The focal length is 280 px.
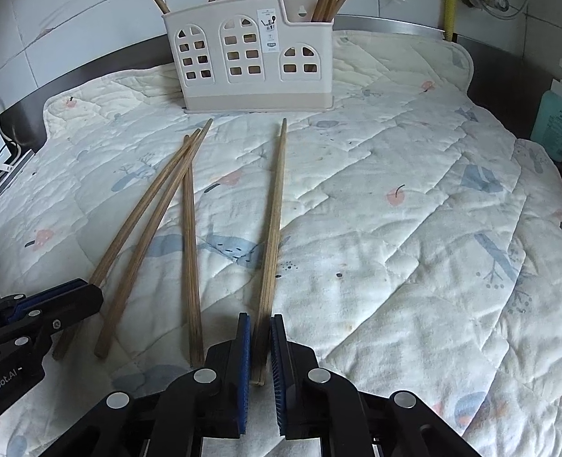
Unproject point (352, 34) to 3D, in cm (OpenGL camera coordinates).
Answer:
(11.1, 28.8, -33.4)

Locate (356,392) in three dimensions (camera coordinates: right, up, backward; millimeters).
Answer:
(23, -46, -69)

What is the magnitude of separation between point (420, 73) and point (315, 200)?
0.358m

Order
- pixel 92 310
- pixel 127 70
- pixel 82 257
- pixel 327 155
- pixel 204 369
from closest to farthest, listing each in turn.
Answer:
pixel 204 369
pixel 92 310
pixel 82 257
pixel 327 155
pixel 127 70

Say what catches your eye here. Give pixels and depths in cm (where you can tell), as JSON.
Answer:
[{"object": "teal soap bottle", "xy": [554, 120]}, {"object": "cream utensil holder", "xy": [249, 60], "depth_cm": 27.2}]

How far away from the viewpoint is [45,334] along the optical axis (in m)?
0.083

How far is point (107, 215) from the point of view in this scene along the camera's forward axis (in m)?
0.196

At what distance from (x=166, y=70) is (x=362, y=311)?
0.416 metres

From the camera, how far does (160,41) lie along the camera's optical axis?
1.120 feet

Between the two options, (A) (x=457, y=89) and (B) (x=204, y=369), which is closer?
(B) (x=204, y=369)

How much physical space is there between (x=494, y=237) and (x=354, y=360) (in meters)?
0.133

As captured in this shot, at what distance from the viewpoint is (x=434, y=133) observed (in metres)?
0.258

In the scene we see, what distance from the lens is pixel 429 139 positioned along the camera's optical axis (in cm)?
24.7

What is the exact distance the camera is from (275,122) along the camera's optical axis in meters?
0.285

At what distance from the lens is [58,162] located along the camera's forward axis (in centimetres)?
29.7

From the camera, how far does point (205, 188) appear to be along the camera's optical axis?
207 mm

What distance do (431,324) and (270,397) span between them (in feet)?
0.274

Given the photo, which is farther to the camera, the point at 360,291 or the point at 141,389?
the point at 360,291
